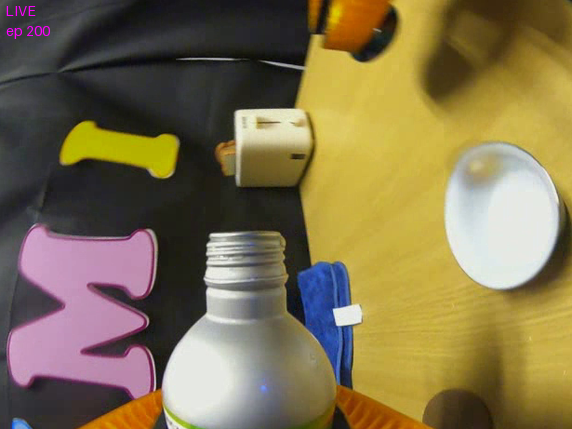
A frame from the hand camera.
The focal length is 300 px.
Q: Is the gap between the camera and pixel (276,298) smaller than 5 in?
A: yes
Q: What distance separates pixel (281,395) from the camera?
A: I'd say 2.9 in.
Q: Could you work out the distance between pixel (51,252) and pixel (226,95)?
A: 21.4 in or so.
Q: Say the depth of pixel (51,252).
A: About 18.1 in.
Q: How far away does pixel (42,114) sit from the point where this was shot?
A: Depth: 20.0 in.
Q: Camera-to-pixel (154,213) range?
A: It's 22.8 in away.
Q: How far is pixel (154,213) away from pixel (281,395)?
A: It's about 22.8 in.
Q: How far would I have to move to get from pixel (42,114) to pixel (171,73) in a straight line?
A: Straight line: 13.5 in.
